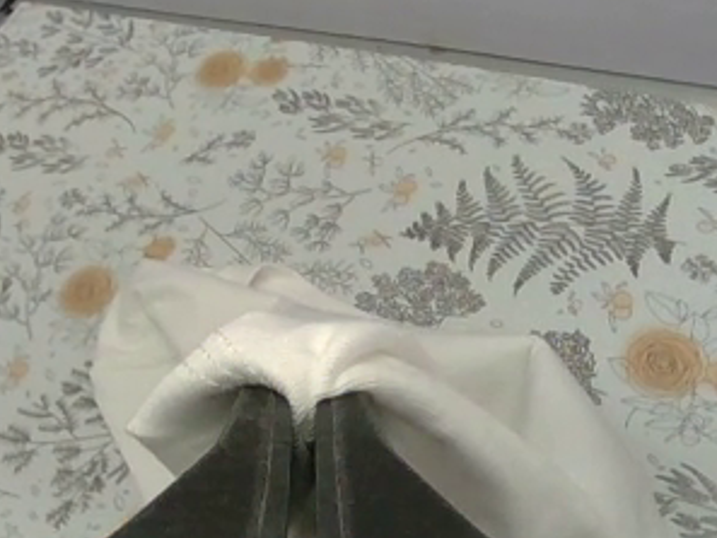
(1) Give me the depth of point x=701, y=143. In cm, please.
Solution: From the viewpoint of this photo, point x=701, y=143 is 57.3 cm away.
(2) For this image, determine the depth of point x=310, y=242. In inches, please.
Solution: In camera coordinates, point x=310, y=242 has a depth of 23.5 in.
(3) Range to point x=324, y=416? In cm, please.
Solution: Relative to the camera, point x=324, y=416 sits at a depth of 12.0 cm.
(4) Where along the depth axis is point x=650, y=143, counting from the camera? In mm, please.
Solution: Point x=650, y=143 has a depth from the camera of 582 mm.
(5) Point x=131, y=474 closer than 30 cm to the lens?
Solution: no
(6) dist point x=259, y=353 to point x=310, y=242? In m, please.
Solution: distance from point x=259, y=353 to point x=310, y=242 is roughly 0.463 m
